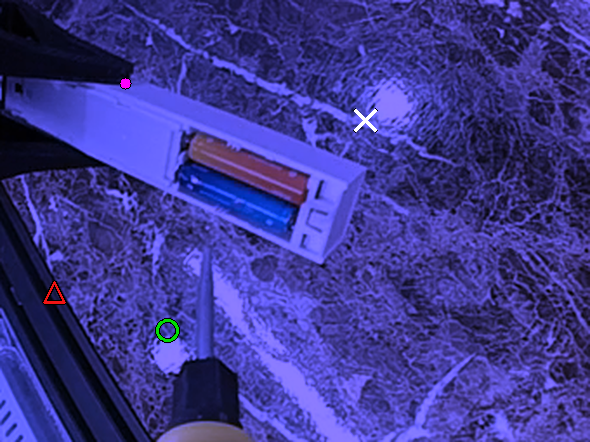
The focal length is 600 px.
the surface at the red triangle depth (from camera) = 40.7 centimeters
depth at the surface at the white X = 32.8 centimeters
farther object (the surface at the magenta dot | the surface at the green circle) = the surface at the green circle
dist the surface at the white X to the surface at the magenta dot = 15.8 centimeters
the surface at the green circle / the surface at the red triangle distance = 10.9 centimeters
